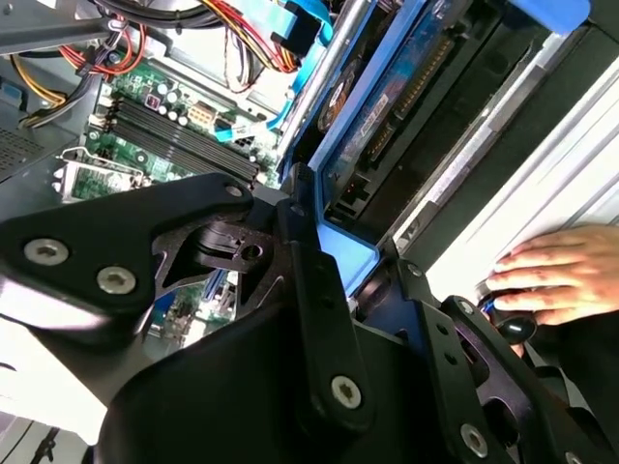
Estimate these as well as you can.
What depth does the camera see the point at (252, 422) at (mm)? ~60 millimeters.
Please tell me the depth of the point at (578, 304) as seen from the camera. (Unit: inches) ~15.0 inches.
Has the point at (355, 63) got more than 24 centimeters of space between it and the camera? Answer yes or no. No.
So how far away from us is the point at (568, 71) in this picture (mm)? ~161 millimeters.
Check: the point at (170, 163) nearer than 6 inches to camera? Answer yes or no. No.
